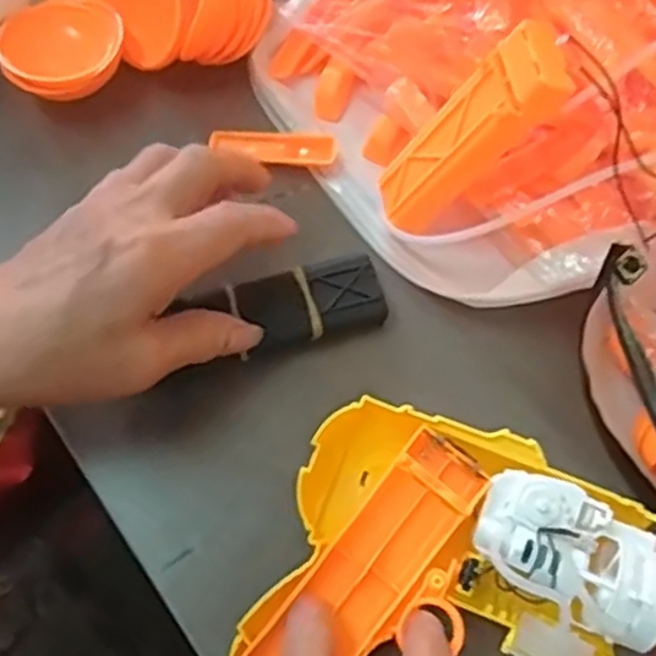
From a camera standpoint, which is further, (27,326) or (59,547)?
(59,547)

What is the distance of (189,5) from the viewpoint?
35.5 cm

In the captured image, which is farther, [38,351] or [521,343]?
[521,343]

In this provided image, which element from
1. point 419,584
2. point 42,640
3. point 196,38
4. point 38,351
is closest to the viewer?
point 38,351

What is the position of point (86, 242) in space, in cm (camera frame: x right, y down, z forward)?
(-8.5, -3.0, 27.6)

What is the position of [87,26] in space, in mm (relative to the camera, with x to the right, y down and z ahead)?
(-117, -147, 377)

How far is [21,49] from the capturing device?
36.4 centimetres

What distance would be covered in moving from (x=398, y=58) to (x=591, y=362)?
6.50 inches

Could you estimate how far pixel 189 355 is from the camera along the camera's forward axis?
0.990ft

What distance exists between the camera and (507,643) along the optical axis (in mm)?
301

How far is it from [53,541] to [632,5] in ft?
1.35

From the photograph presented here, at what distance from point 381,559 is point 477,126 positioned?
0.567 ft

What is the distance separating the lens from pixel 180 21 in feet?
1.17

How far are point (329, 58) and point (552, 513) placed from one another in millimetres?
239

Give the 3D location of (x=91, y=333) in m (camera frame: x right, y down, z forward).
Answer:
(-0.079, 0.002, 0.266)

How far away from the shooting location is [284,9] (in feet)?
1.27

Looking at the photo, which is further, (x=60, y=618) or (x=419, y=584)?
(x=60, y=618)

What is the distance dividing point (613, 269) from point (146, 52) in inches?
9.53

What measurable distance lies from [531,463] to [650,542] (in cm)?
5.0

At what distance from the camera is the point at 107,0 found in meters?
0.39

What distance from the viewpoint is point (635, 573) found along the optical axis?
0.954ft

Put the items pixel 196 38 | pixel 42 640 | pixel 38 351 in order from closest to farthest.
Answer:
1. pixel 38 351
2. pixel 196 38
3. pixel 42 640

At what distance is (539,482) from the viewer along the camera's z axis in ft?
1.00
